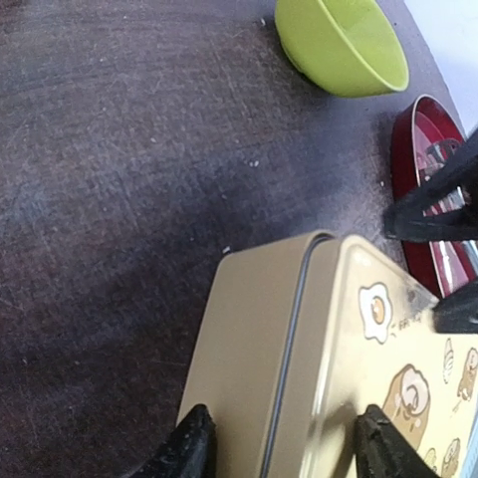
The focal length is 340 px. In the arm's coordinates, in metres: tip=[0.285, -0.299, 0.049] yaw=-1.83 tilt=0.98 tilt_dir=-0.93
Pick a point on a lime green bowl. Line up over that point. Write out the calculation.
Lime green bowl: at (343, 42)
Spot straight below the gripper: (285, 422)
Gap right in the image ≈ 0.031 m
Gap up in the image ≈ 0.173 m
Image right, in the arm's axes = (cos(yaw), sin(yaw)) = (cos(-1.83), sin(-1.83)) = (-0.256, -0.967)
Image up, in the arm's axes = (-sin(yaw), cos(yaw)) = (0.967, -0.256)
Move = gap right · image right + gap up · image up = 0.031 · (-0.256, -0.967) + 0.173 · (0.967, -0.256) = (0.159, -0.074) m
Goal = tip + move = (0.285, -0.299) + (0.159, -0.074) = (0.444, -0.373) m
Length of the move = √(0.159² + (-0.074)²) = 0.175 m
Already lined up (within 0.02 m)? 0.175 ≥ 0.02, so no
